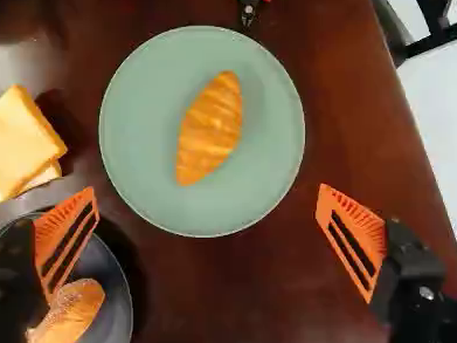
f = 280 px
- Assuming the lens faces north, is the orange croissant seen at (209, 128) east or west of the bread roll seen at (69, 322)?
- East
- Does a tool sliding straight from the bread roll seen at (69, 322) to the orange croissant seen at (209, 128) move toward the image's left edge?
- No
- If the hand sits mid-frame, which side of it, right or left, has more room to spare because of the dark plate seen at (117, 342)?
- Right
